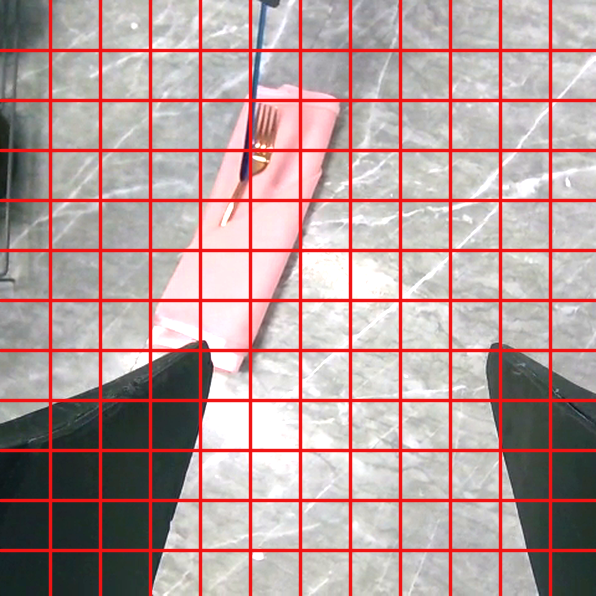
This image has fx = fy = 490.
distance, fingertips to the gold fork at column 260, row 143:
32.1 cm
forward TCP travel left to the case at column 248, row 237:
21.5 cm
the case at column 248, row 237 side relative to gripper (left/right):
left
